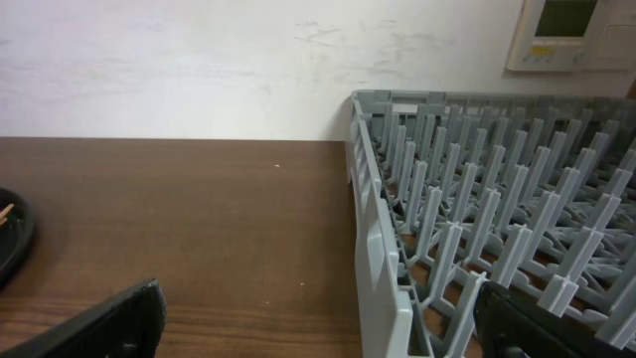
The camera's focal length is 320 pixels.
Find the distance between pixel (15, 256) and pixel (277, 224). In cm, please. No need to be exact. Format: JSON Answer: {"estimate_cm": 27}
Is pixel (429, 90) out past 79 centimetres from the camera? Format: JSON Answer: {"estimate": false}
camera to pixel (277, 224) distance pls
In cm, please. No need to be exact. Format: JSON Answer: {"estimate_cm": 40}
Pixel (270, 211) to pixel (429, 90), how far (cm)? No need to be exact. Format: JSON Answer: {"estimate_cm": 37}
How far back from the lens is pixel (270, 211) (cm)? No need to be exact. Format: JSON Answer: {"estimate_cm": 42}
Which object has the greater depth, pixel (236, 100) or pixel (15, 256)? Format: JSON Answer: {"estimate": "pixel (236, 100)"}
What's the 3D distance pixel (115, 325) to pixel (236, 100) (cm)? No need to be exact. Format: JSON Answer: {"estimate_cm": 56}
